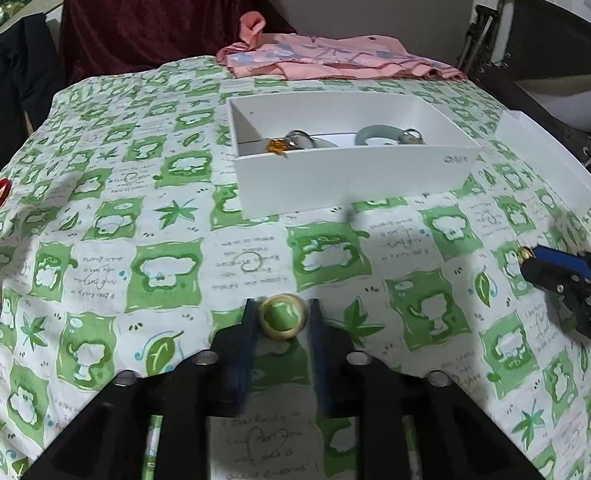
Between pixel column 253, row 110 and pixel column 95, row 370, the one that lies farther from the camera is pixel column 253, row 110.
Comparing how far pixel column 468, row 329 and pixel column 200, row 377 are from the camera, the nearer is pixel column 200, row 377.
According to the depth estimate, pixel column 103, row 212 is 16cm from the camera.
